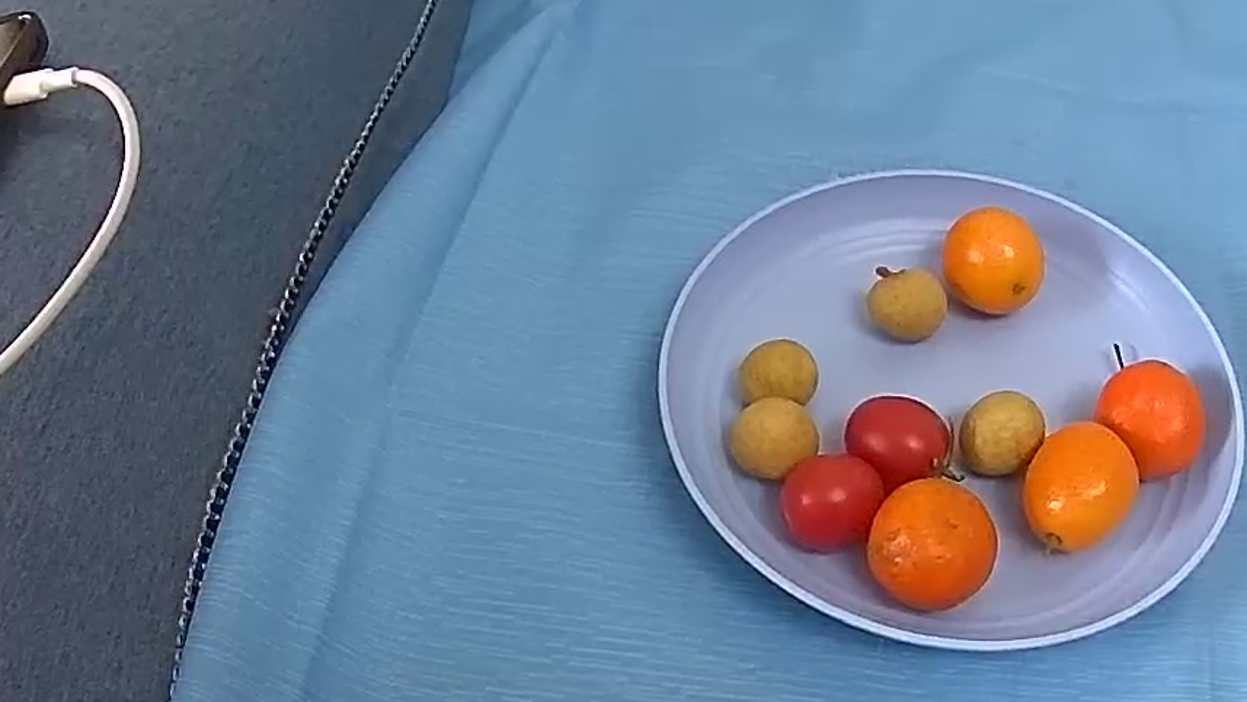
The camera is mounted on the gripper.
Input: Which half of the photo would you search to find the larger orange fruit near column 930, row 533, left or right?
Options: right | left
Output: right
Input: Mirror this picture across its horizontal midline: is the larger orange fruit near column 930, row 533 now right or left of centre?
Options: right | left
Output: right
